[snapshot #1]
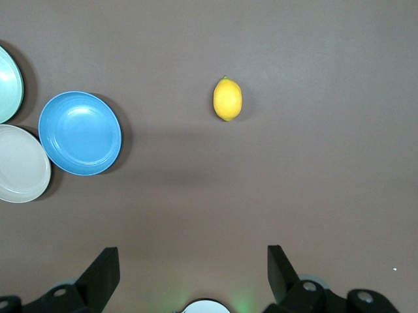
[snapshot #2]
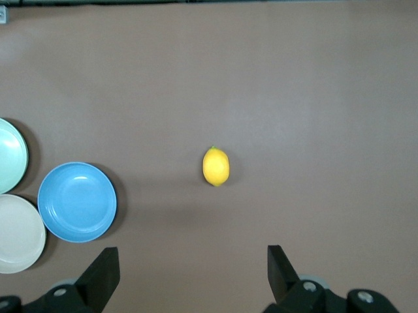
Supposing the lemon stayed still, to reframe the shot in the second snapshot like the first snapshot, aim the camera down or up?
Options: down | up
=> down
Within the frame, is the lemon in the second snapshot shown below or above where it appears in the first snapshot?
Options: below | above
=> below
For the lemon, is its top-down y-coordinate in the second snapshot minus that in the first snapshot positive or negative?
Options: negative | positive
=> positive
